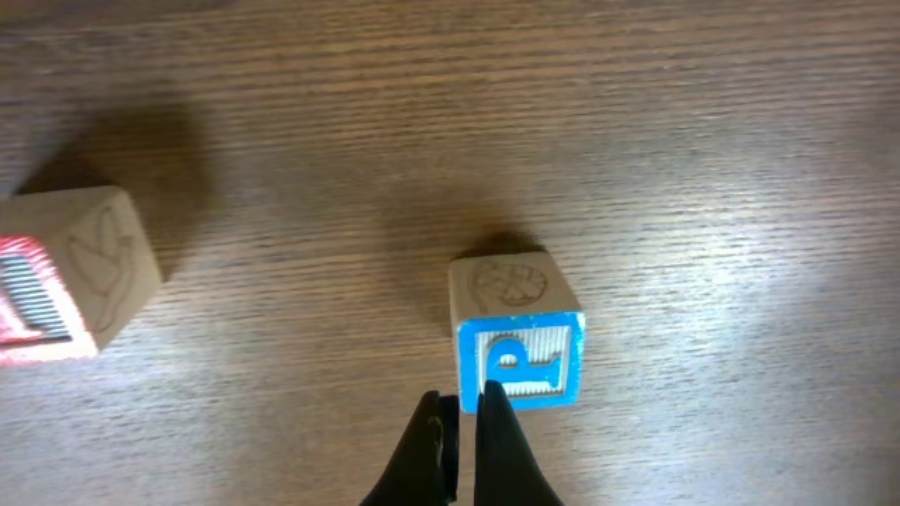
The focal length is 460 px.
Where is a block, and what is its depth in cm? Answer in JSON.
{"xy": [516, 315], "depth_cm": 10.5}
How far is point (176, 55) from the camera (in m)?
0.10
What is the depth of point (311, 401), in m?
0.15
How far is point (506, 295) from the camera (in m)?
0.11
